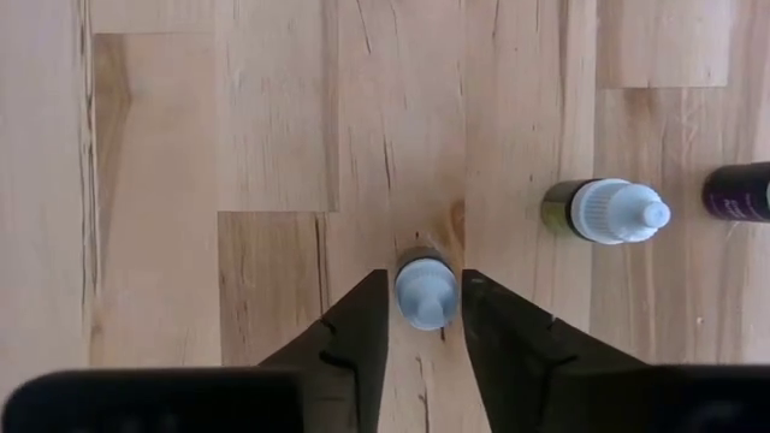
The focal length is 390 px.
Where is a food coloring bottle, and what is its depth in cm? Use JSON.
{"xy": [424, 292], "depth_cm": 9.8}
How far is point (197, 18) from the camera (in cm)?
13.7
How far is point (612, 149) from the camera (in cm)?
13.3
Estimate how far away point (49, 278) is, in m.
0.141
